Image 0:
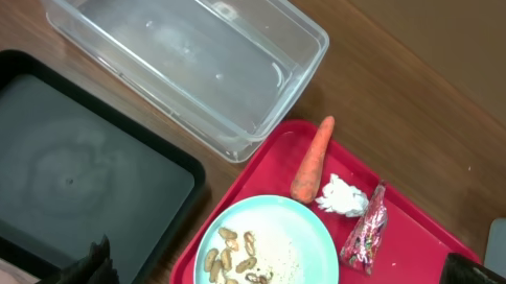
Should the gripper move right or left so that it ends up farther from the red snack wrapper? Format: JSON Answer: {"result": "left"}
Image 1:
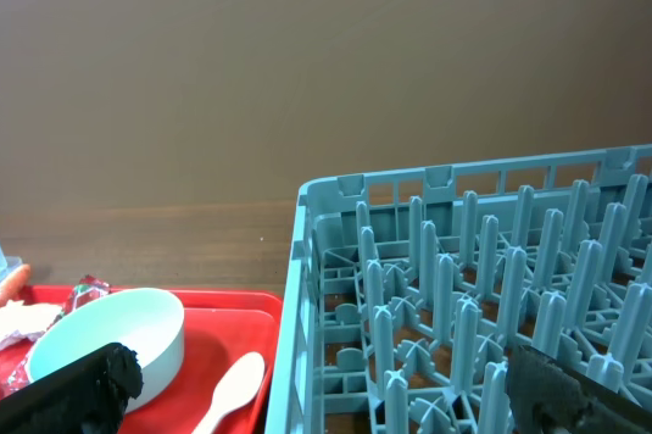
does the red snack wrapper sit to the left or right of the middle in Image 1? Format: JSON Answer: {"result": "left"}
